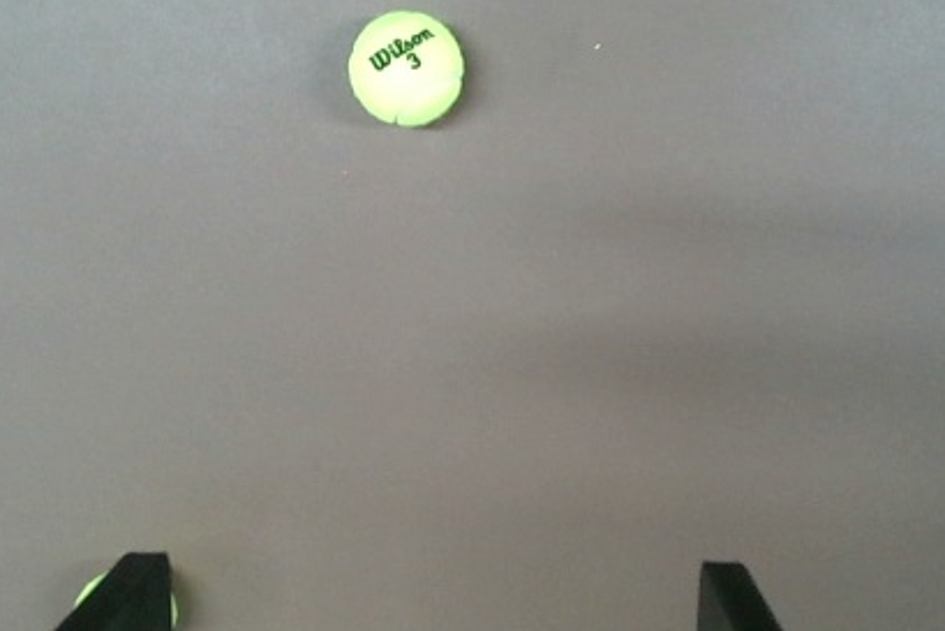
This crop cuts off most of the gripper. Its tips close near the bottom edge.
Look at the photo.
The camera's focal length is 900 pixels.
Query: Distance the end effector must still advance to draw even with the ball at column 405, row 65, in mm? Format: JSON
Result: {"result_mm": 368}
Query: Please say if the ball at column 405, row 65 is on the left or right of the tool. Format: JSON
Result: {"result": "left"}
